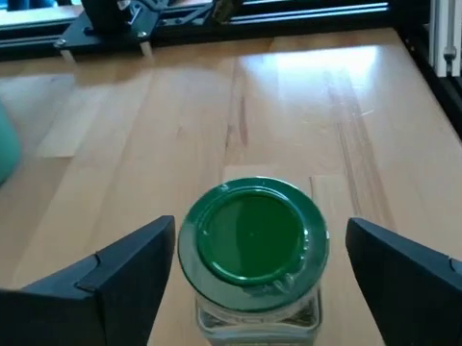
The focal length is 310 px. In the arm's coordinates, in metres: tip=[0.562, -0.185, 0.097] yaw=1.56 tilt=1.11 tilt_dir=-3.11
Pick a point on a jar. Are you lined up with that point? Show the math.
Jar: at (252, 234)
Where the gripper would land if lowered vertically: (259, 230)
Gap right in the picture ≈ -0.002 m
Gap up in the picture ≈ -0.011 m
Picture right, in the arm's axes = (cos(yaw), sin(yaw)) = (cos(1.56), sin(1.56)) = (0.011, 1.000)
Picture up, in the arm's axes = (-sin(yaw), cos(yaw)) = (-1.000, 0.011)
Move = gap right × picture right + gap up × picture up = -0.002 × (0.011, 1.000) + (-0.011) × (-1.000, 0.011) = (0.011, -0.002) m
Goal = tip + move = (0.562, -0.185) + (0.011, -0.002) = (0.573, -0.187) m
Length of the move = √(0.011² + (-0.002)²) = 0.011 m
Lined up (within 0.02 m)? 0.011 < 0.02, so yes
